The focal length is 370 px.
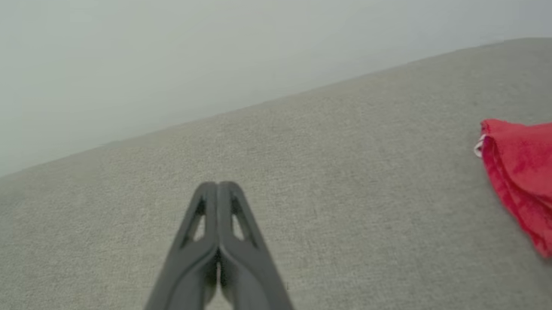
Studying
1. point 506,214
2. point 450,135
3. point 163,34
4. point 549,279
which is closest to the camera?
point 549,279

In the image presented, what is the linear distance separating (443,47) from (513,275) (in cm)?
49.3

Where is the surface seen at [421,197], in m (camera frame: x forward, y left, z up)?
(0.281, -0.102, -0.030)

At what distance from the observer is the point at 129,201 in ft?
1.166

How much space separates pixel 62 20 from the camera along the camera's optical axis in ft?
1.843

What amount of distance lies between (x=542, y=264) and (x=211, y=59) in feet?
1.698

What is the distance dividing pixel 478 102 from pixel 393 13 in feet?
0.959

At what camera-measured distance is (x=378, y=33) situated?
61.8 centimetres

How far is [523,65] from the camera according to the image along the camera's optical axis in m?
0.407

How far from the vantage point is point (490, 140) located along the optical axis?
278 millimetres

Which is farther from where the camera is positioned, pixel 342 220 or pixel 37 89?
pixel 37 89

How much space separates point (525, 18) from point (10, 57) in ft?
2.755

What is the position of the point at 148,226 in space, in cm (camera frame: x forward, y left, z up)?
(31.6, 11.4, -6.4)

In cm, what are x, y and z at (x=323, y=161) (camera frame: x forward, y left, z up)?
(33.8, -4.0, -0.6)

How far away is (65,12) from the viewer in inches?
21.89

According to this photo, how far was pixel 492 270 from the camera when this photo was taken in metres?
0.228

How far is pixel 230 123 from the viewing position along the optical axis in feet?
1.497

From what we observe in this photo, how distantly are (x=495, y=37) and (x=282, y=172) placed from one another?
489mm

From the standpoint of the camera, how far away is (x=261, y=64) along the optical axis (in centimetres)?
62.8

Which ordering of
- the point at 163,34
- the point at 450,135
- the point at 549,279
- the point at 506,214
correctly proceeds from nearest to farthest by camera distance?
the point at 549,279, the point at 506,214, the point at 450,135, the point at 163,34

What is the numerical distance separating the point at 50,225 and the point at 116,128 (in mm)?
350

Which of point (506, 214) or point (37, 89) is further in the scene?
point (37, 89)

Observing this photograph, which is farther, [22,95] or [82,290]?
[22,95]
